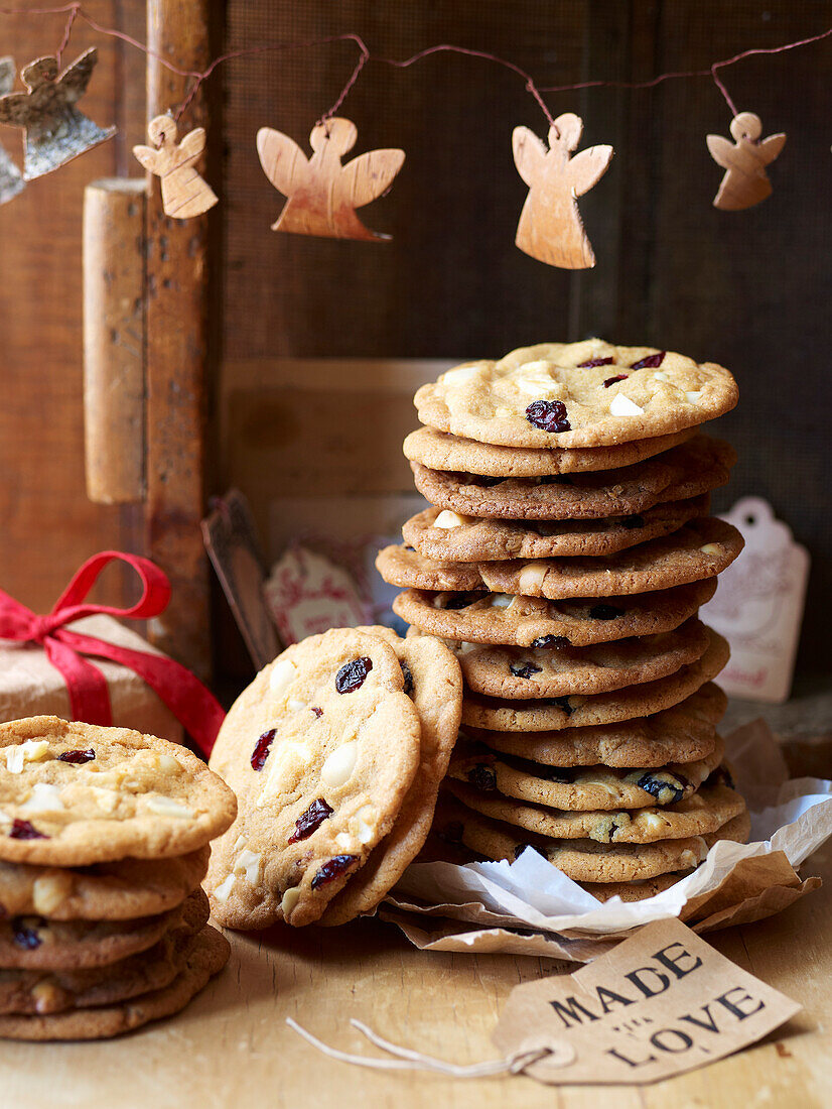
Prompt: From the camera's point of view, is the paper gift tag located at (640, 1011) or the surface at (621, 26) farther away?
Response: The surface at (621, 26).

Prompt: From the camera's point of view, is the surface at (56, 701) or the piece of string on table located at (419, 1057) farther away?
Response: The surface at (56, 701).

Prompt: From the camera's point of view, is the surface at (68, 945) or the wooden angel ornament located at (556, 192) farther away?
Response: The wooden angel ornament located at (556, 192).

